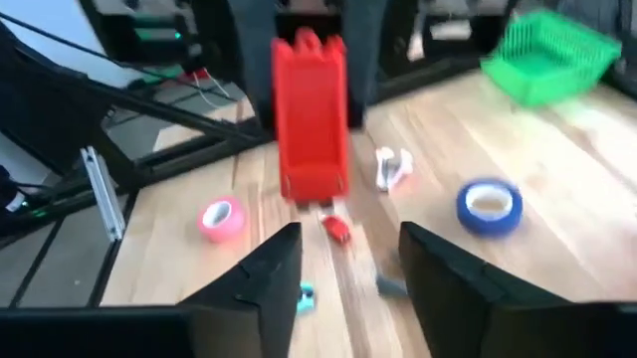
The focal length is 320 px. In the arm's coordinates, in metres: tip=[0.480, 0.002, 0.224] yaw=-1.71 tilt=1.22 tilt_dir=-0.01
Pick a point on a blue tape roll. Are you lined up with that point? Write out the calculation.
Blue tape roll: pixel (494, 222)
Where the gripper would land, going straight down: (355, 234)
Offset right in the image ≈ 0.099 m
Offset up in the image ≈ 0.140 m
Image right, in the arm's axes = (cos(yaw), sin(yaw)) = (cos(-1.71), sin(-1.71)) = (-0.139, -0.990)
Image up, in the arm's axes = (-sin(yaw), cos(yaw)) = (0.990, -0.139)
Move = offset right · image right + offset up · image up = 0.099 · (-0.139, -0.990) + 0.140 · (0.990, -0.139) = (0.125, -0.117) m
Target = tip + move = (0.480, 0.002) + (0.125, -0.117) = (0.605, -0.115) m
Distance to move = √(0.125² + (-0.117)²) = 0.171 m
Lined up (within 0.02 m)? 0.171 ≥ 0.02, so no
